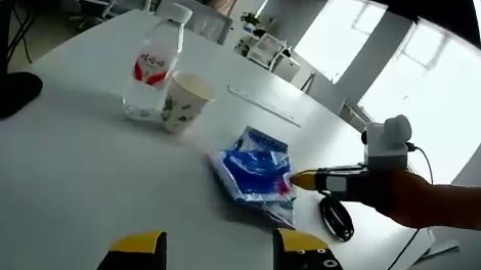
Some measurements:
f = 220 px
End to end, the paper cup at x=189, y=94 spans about 85mm.
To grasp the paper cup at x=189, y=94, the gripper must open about 55mm.
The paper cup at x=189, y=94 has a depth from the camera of 282mm.
